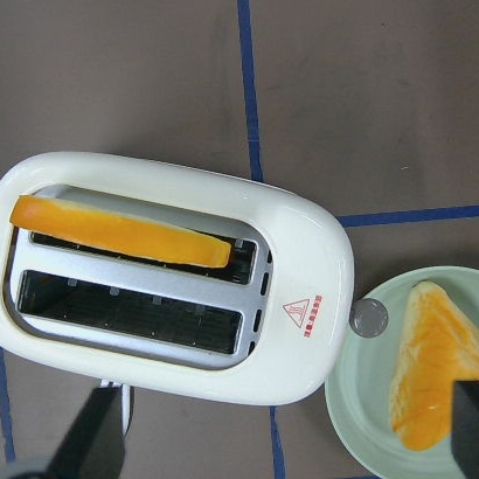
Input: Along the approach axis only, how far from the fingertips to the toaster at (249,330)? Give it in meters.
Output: 0.155 m
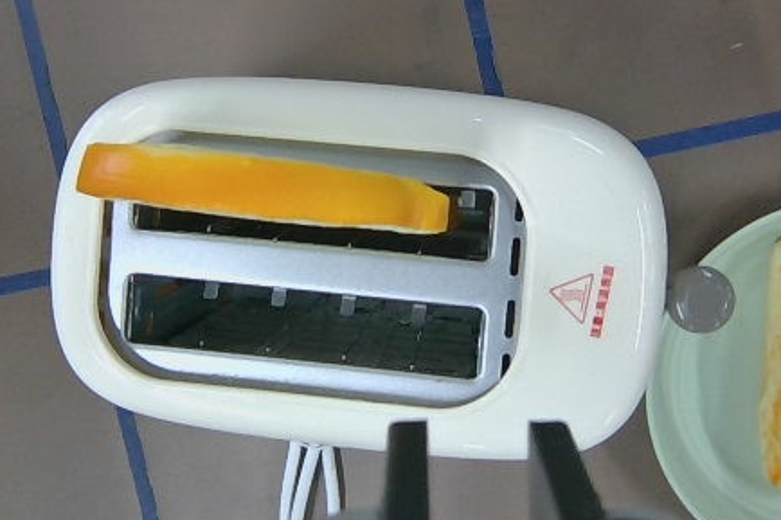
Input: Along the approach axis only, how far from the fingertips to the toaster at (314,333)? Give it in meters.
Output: 0.169 m
